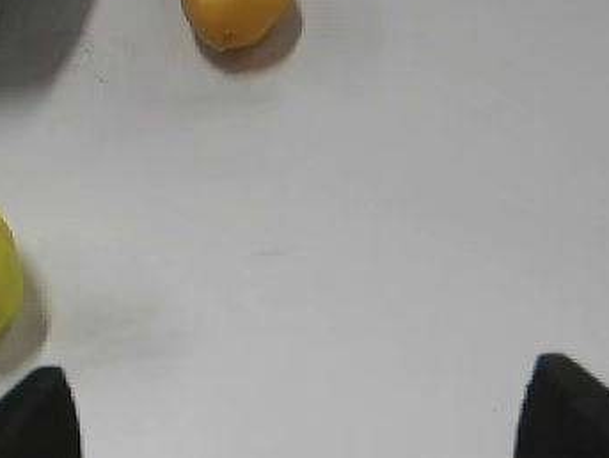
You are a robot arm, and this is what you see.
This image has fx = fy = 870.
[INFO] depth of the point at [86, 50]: 49.2 centimetres
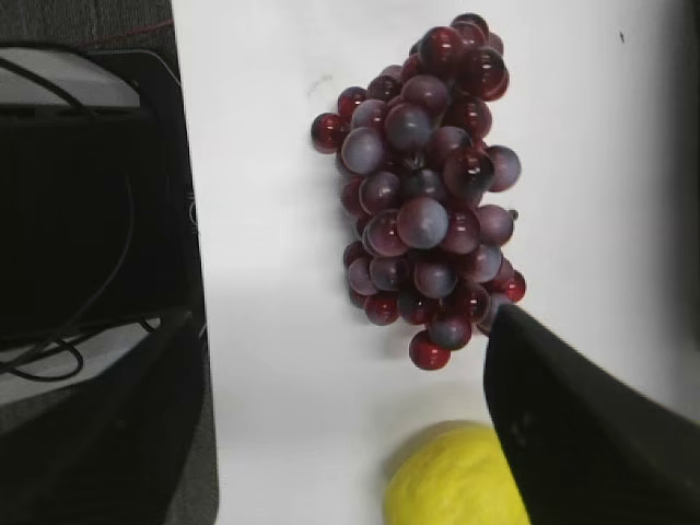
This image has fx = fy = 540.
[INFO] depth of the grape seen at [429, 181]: 20.3 centimetres
